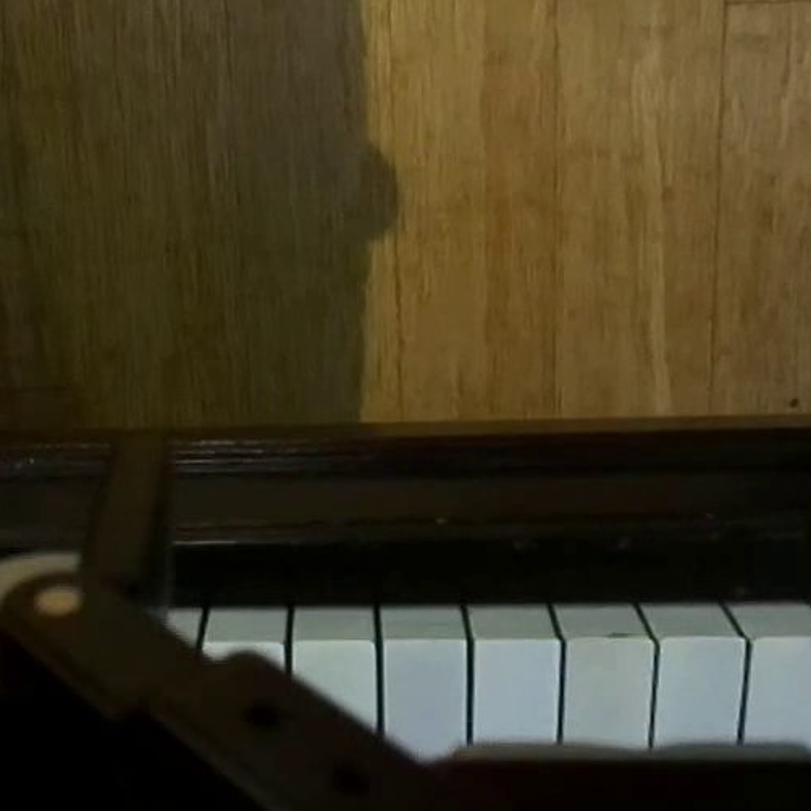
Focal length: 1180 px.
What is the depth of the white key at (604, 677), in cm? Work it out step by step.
Actual size ≈ 2.3 cm
Edges: (564, 677), (655, 677)
Size in pixels = 655 - 564 = 91 px
Depth = focal length · actual size / size in pixels = 1180 · 2.3 / 91 = 29.8 cm
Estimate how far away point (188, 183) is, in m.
1.03
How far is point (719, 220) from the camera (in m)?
1.01
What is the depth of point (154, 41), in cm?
101.0
